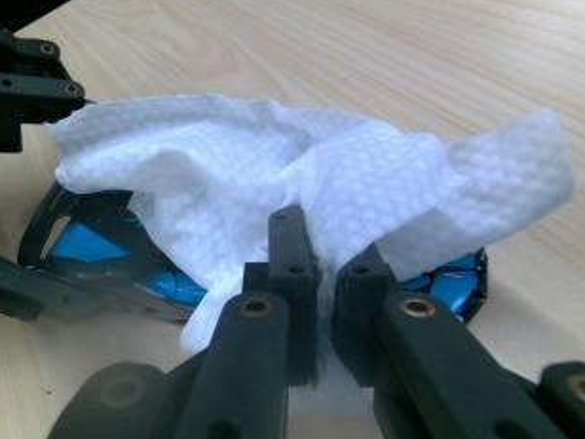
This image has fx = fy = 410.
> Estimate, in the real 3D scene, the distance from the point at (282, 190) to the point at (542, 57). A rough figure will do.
6 in
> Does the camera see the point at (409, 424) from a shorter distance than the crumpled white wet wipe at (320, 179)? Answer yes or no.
Yes
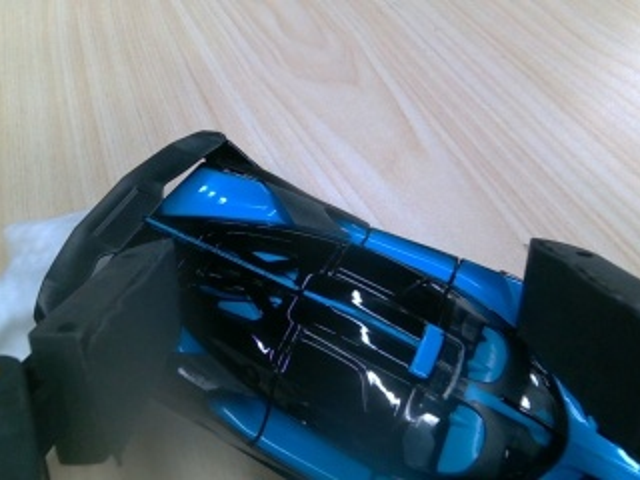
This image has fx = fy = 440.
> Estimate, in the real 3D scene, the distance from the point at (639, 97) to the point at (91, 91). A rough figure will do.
9 in
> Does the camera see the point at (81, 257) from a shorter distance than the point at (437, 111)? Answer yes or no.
Yes
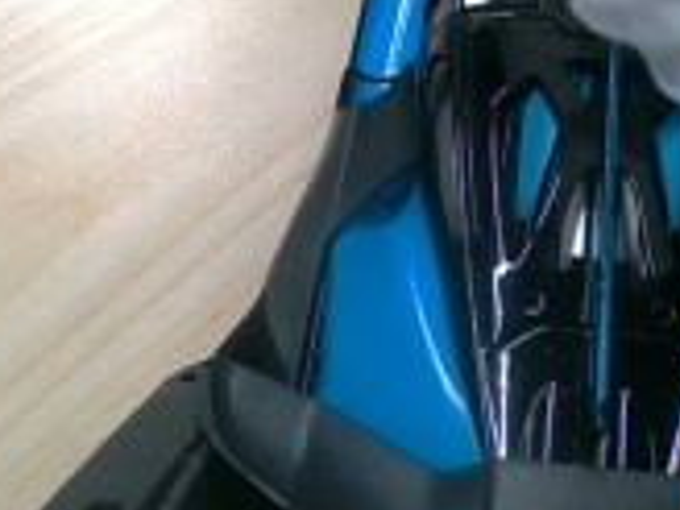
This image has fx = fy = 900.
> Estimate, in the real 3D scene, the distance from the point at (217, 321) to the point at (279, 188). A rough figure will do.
1 in
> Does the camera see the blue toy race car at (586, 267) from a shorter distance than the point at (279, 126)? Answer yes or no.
Yes
